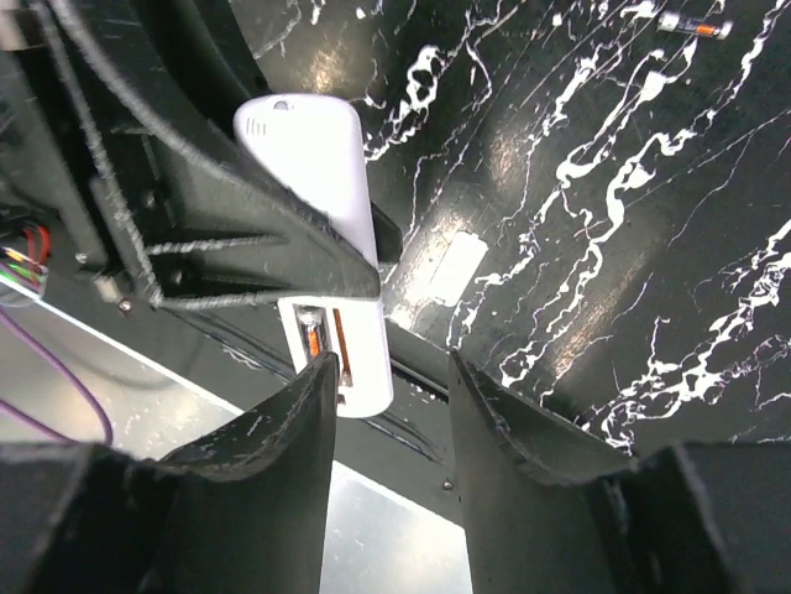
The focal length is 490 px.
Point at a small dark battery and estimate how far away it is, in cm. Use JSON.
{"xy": [671, 21], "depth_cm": 31.1}
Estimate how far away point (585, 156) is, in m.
0.354
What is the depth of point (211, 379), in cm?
46.8
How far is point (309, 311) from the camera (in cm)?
19.5
